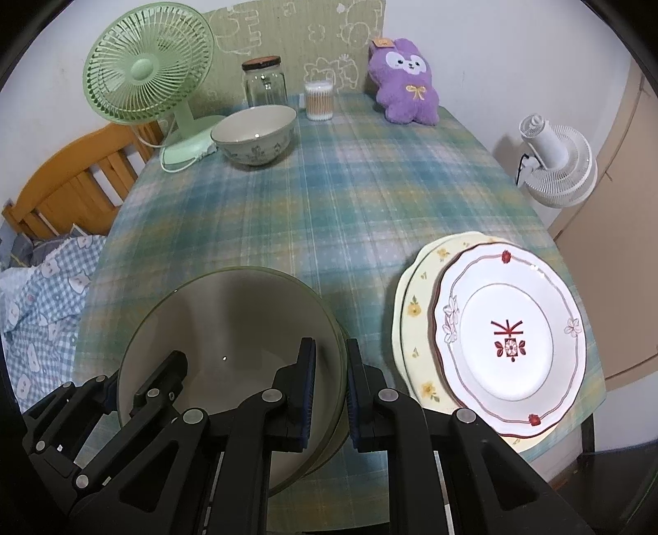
From the viewpoint, the surface at [437, 170] is farther than the surface at [503, 215] by approximately 5cm.
Out of the surface at [482, 217] and the surface at [487, 382], closest to the camera is the surface at [487, 382].
The distance from the surface at [214, 347] to the surface at [487, 382] is 21cm.
The real-world distance between the surface at [482, 217] and the surface at [503, 215] is approximately 5cm.
The surface at [341, 303] and the surface at [269, 134] sit about 23cm from each other.
Of the surface at [341, 303] and the surface at [214, 347], nearest the camera position is the surface at [214, 347].
The range from the camera to the surface at [269, 134] is 28cm.
